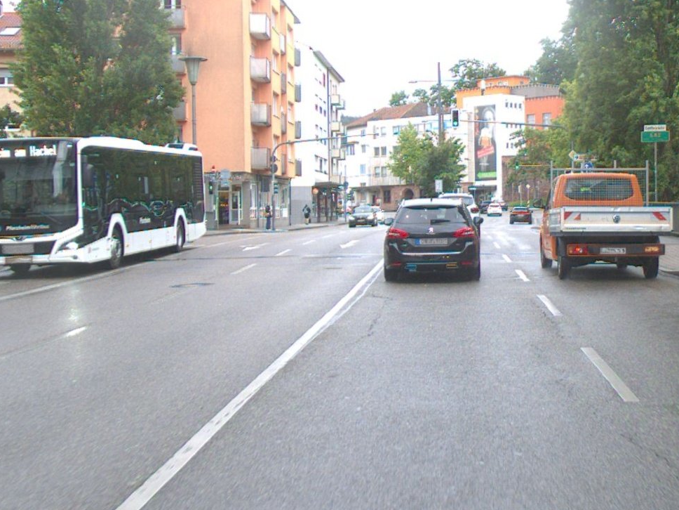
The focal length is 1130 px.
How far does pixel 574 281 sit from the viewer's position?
1918 cm

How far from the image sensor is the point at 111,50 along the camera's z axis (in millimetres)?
62456

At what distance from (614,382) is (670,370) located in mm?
841

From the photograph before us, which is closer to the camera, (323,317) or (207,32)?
(323,317)

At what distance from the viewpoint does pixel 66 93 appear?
2414 inches

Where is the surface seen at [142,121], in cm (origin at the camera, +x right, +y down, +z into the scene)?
(-1068, -697, 6349)

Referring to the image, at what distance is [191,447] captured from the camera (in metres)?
7.20

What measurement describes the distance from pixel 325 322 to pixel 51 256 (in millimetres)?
12848

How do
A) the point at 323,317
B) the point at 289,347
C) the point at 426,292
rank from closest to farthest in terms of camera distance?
the point at 289,347 → the point at 323,317 → the point at 426,292

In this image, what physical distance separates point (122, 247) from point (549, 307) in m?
15.0

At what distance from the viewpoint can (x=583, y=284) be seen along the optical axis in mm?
18437

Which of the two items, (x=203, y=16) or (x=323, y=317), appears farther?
(x=203, y=16)

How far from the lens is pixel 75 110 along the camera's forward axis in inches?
2476

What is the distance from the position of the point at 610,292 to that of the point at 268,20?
65185mm

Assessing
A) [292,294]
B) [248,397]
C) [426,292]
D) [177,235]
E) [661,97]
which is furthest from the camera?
[661,97]

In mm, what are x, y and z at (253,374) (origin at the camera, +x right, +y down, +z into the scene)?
(-734, 981, 10064)

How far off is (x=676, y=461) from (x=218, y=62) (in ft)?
230

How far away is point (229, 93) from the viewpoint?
7451 centimetres

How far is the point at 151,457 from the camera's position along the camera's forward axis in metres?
7.04

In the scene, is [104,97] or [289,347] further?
[104,97]

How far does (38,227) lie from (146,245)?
472 centimetres

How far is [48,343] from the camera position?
1355cm

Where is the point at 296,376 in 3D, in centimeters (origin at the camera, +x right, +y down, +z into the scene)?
(-36, 99, 990)
